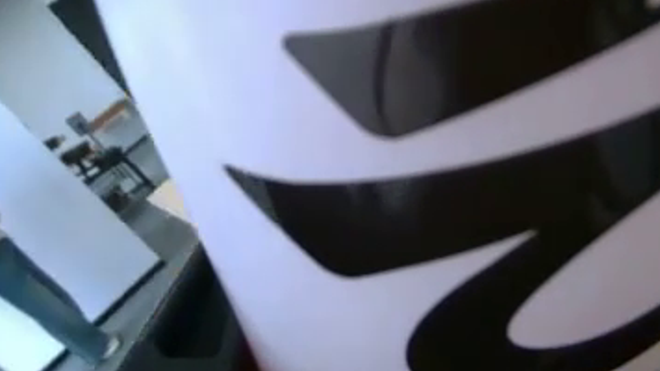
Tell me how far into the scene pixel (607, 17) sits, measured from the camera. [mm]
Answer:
~39 millimetres
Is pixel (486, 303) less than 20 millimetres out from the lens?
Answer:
Nope
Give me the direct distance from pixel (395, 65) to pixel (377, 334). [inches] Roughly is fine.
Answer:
~1 inch
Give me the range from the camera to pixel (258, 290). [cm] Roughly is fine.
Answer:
~6 centimetres
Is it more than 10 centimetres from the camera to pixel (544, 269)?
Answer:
Nope
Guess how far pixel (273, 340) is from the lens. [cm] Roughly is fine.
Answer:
~7 centimetres
